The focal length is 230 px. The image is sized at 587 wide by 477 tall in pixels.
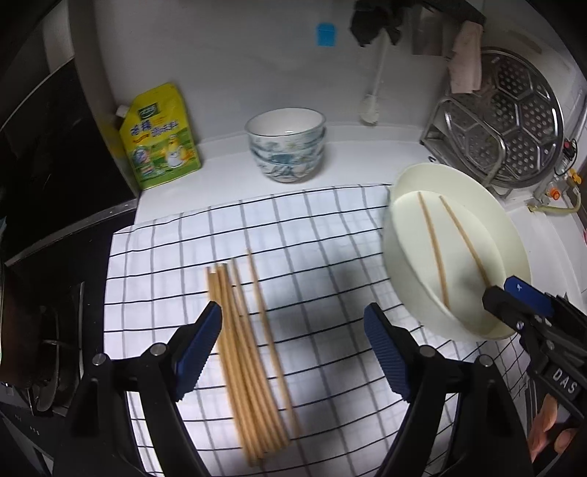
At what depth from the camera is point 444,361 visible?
0.06 meters

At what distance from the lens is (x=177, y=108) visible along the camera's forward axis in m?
0.29

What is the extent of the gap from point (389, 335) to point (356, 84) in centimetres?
44.8

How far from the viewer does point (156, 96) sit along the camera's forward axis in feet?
0.86

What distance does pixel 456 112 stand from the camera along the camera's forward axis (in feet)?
1.14

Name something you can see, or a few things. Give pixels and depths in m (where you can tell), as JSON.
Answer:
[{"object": "yellow refill pouch", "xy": [161, 135], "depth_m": 0.309}, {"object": "checked cloth", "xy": [330, 235], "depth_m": 0.316}, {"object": "loose chopsticks", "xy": [241, 367], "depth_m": 0.218}, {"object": "metal steamer tray", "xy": [514, 113]}]

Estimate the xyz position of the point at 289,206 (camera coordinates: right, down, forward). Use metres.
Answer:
(-0.005, -0.058, 0.326)

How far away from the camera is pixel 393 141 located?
1.560ft

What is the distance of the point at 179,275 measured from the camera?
270 millimetres

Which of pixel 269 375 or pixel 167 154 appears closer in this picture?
pixel 269 375

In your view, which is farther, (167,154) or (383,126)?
(383,126)

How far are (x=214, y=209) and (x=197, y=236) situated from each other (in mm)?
46

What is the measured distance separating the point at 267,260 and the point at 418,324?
0.723ft

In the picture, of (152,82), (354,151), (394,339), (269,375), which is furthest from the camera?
(354,151)

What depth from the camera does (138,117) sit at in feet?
0.88

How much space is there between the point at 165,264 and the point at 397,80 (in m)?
0.55

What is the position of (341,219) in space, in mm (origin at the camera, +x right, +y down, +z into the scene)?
(73, -39, 330)

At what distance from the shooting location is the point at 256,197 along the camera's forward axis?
12.80 inches
